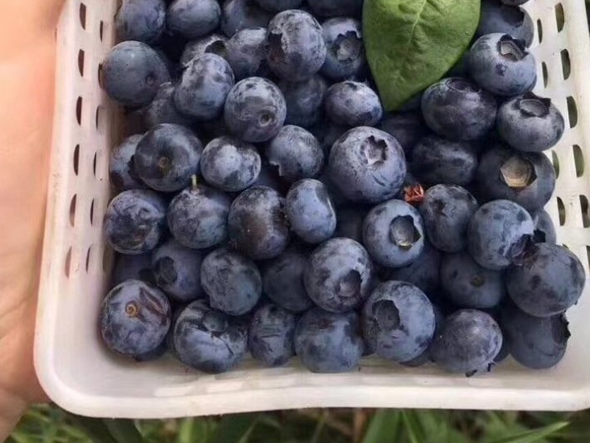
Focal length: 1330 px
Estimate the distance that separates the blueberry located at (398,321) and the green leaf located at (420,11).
Somewhere around 6.6 centimetres.

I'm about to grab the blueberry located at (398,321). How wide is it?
Best guess: 1.6 centimetres.

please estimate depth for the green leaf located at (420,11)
I'd say 27.9 centimetres.

